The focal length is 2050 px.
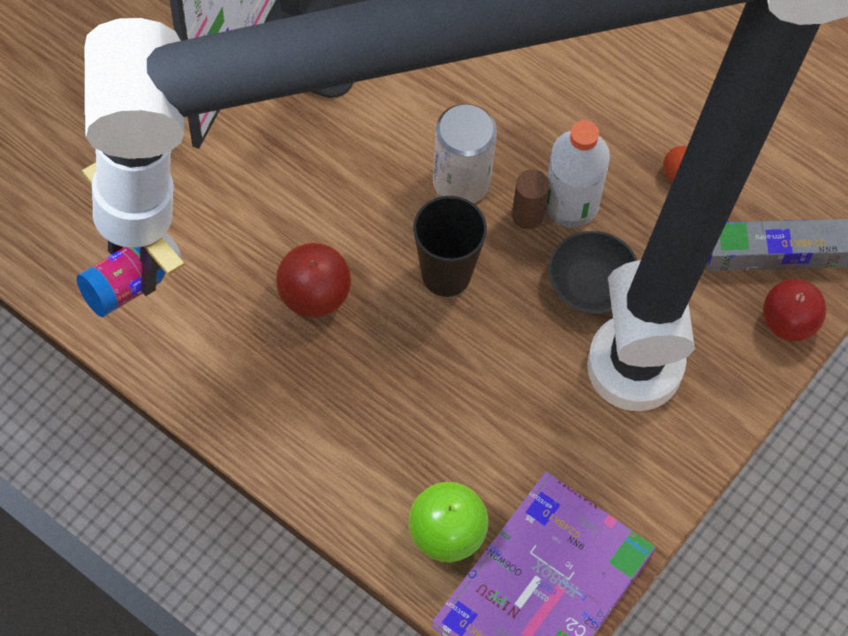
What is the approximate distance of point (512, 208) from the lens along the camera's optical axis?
230.6 cm

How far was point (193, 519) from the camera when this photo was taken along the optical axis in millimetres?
3083

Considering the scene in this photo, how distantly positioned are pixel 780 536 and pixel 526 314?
0.987 metres

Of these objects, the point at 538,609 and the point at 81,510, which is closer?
the point at 538,609

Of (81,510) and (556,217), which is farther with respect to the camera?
(81,510)

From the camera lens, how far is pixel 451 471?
7.183 ft

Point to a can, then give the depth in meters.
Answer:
(464, 152), 2.214 meters

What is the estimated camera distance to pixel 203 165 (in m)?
2.337

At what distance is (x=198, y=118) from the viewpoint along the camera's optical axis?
2.131 meters

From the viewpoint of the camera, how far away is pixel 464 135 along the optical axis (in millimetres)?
2222

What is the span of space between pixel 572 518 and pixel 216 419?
0.396 m

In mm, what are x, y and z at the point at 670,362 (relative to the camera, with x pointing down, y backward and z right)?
(46, -2127, 255)

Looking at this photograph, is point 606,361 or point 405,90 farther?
point 405,90

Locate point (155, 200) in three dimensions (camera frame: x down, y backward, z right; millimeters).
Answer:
(-102, -1790, -234)

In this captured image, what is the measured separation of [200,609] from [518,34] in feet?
5.363

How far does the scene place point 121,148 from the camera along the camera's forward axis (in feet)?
5.545

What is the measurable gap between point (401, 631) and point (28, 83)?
3.484ft

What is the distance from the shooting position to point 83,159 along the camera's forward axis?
2.337 metres
